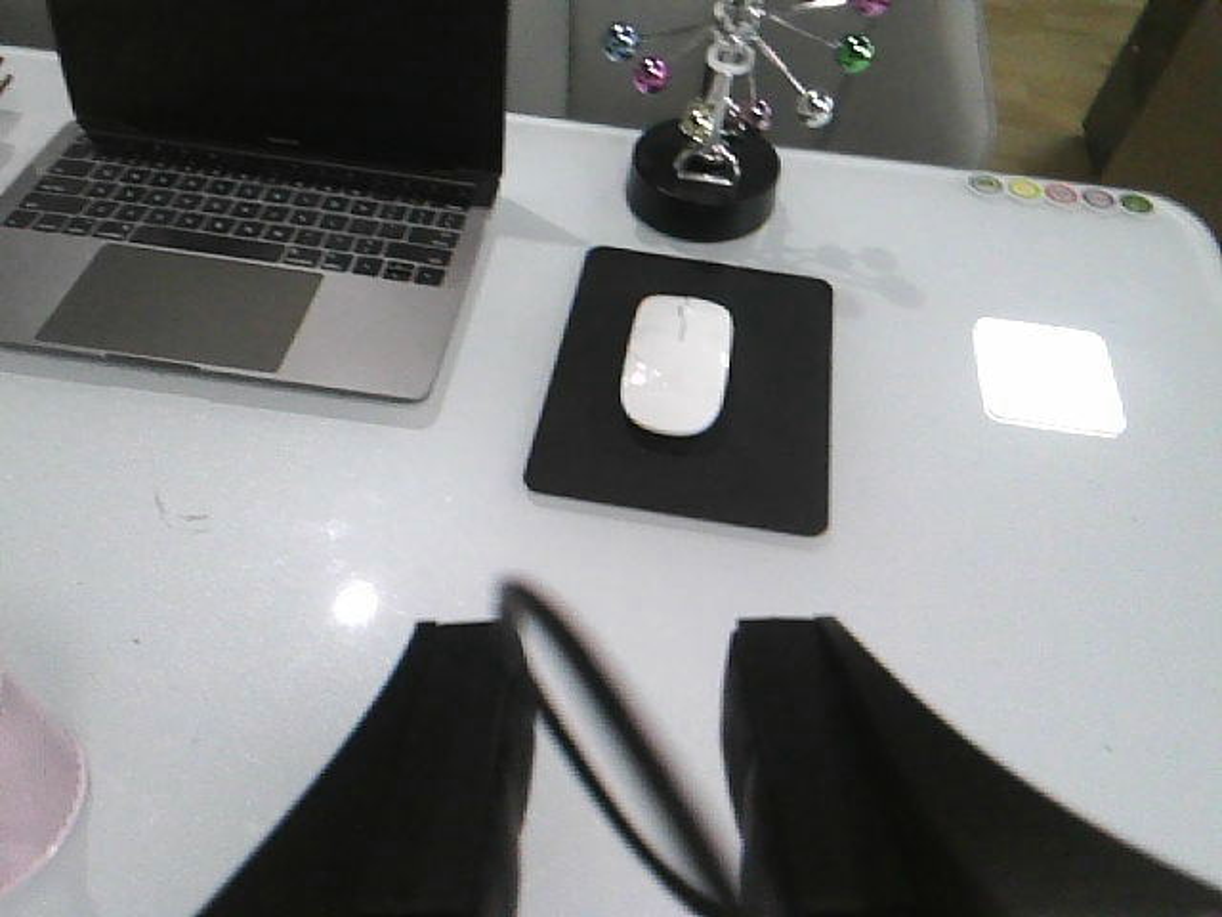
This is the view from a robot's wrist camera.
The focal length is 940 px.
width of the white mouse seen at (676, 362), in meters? Roughly 0.059 m.
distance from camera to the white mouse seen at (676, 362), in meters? Roughly 0.534 m.
